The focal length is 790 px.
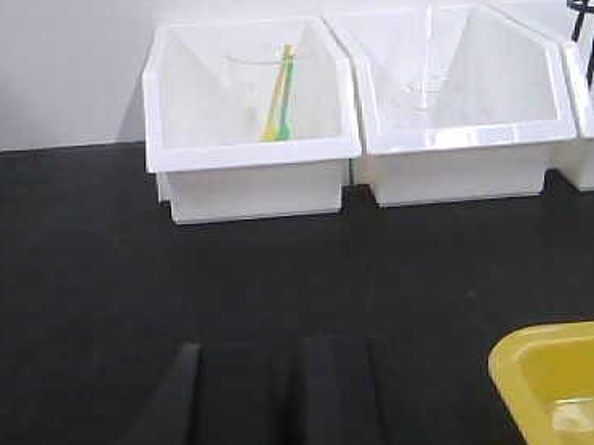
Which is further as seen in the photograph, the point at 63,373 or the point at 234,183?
the point at 234,183

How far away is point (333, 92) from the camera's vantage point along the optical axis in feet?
1.94

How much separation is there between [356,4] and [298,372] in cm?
69.0

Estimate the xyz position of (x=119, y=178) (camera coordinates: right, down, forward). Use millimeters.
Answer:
(-156, -39, 691)

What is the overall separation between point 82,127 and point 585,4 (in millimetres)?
469

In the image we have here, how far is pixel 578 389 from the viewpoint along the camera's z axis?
0.39m

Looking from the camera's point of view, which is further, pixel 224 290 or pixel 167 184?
pixel 167 184

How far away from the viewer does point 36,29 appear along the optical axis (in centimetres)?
72.7

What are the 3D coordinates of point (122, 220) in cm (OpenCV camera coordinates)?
(-13.5, -0.2, 61.1)

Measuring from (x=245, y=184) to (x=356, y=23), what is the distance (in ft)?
0.82

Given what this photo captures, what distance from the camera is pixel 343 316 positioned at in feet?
1.56

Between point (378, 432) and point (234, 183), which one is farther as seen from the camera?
point (234, 183)

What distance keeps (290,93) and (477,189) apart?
0.17m

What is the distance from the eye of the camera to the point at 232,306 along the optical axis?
490mm

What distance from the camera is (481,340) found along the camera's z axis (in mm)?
448

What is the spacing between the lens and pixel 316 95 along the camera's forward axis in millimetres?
637

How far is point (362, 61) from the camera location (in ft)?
1.92
